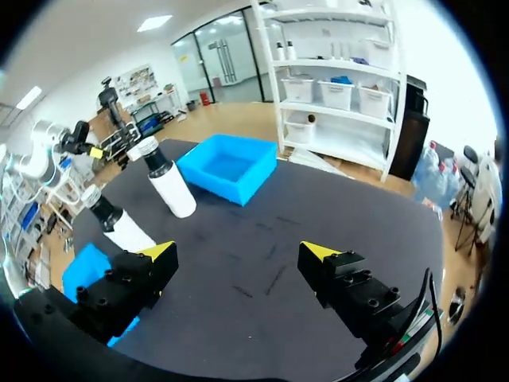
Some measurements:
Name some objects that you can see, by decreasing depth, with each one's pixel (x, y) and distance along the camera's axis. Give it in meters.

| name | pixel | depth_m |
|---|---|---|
| red fire extinguisher | [205, 101] | 4.057 |
| white plastic basket | [297, 133] | 1.511 |
| white storage shelf | [341, 145] | 1.404 |
| white plastic basket | [297, 90] | 1.242 |
| white bottle | [292, 56] | 1.083 |
| white bottle | [280, 48] | 1.082 |
| white plastic basket | [338, 95] | 1.014 |
| white storage shelf | [354, 114] | 1.009 |
| white storage shelf | [345, 64] | 0.838 |
| blue plastic bin | [234, 169] | 0.481 |
| white bottle | [165, 176] | 0.299 |
| white bottle | [117, 224] | 0.221 |

